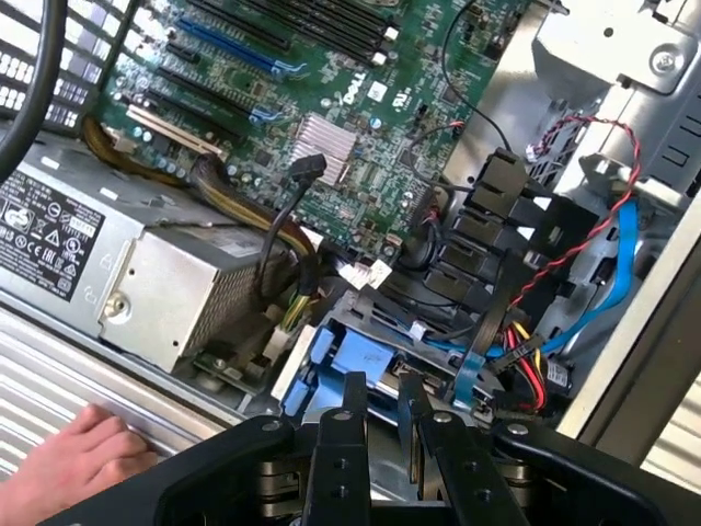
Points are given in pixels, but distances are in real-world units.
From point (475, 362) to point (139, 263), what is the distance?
171 millimetres

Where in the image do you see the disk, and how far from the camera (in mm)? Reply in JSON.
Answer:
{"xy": [356, 361], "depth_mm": 224}

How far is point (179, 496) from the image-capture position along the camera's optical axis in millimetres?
79

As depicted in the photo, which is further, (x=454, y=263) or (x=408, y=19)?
(x=408, y=19)

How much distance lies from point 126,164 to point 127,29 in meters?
0.128

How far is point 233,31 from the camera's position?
1.140 feet

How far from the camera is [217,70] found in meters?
0.354

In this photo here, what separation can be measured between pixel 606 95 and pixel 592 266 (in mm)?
103

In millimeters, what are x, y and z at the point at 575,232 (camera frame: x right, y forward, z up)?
(137, 261, 21)

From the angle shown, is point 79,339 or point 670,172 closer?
point 79,339

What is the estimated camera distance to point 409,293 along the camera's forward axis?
363mm

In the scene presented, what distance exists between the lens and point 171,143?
1.179ft

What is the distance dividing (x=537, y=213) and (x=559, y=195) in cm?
1.6

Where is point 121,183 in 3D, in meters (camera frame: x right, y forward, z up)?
(-0.149, 0.278, 0.055)

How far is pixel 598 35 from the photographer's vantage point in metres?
0.251

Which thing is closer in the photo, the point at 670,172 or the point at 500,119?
the point at 670,172

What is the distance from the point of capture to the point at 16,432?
16.72 inches

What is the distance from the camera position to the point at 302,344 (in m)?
0.225
